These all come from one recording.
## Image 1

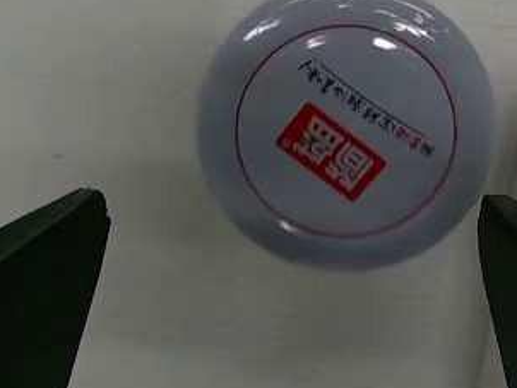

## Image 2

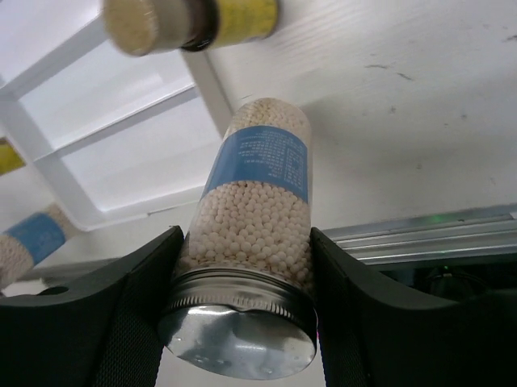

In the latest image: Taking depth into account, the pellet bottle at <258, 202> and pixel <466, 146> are 21cm apart.
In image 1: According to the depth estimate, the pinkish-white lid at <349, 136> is 13cm from the camera.
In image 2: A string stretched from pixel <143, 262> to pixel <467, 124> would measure 25cm.
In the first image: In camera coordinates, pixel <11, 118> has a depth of 24cm.
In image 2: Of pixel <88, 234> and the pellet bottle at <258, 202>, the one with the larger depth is pixel <88, 234>.
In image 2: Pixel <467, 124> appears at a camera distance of 24cm.
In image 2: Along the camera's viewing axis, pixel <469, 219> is 28cm out.
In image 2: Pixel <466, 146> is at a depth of 25cm.
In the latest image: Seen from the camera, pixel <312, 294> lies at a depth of 11cm.
